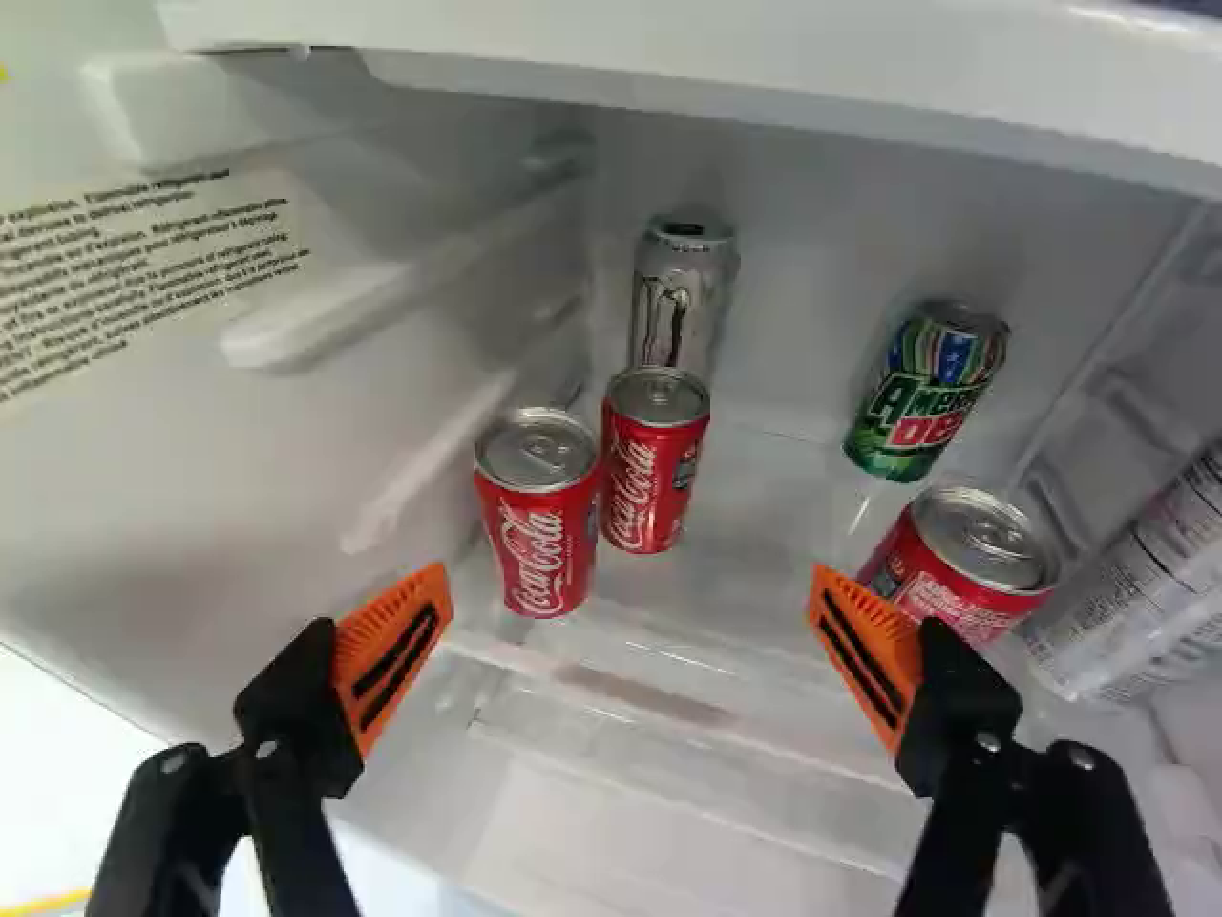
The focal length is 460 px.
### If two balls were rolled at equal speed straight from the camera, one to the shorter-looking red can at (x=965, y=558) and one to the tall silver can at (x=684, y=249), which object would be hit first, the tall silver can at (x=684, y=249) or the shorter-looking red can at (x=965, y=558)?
The shorter-looking red can.

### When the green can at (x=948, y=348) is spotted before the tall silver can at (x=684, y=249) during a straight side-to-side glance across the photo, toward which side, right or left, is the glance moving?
Left.

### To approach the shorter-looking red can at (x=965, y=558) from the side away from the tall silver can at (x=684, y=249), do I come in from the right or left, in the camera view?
Right.

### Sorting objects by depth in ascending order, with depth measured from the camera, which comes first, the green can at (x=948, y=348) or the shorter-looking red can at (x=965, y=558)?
The shorter-looking red can.

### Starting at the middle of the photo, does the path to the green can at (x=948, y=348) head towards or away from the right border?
Towards.

